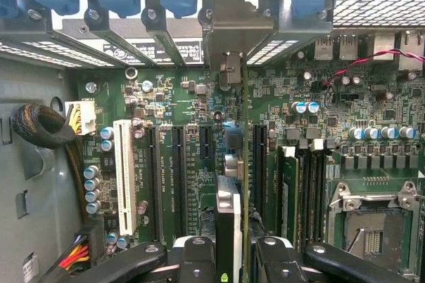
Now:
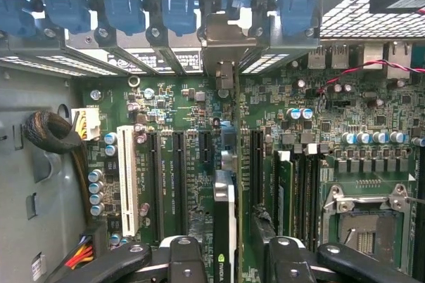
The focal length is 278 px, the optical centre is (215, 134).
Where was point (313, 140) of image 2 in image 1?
[319, 135]
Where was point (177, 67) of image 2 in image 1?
[177, 58]
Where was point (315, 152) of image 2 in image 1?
[321, 147]
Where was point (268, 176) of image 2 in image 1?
[271, 173]
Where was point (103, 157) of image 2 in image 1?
[99, 153]
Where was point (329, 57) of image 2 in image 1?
[337, 47]
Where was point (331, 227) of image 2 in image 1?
[336, 226]
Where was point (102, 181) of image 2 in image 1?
[98, 178]
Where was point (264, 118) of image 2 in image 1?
[267, 112]
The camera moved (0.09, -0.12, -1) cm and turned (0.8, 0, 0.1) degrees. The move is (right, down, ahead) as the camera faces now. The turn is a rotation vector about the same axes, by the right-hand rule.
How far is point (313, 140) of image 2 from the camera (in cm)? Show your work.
Same point in image 1: (319, 135)
Lens distortion: small
Corrected for the turn = (319, 135) rotated by (-0.8, 0, -0.1) degrees = (319, 139)
Shift in x = 319 - 313 = 6 px, too small to triangulate
Depth by eye: about 22.5 cm
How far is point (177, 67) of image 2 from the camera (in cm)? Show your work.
Same point in image 1: (177, 58)
Lens distortion: small
Corrected for the turn = (177, 58) rotated by (-0.8, 0, -0.1) degrees = (177, 62)
Shift in y = 62 - 67 = -5 px, too small to triangulate
Depth by eye: about 17.9 cm
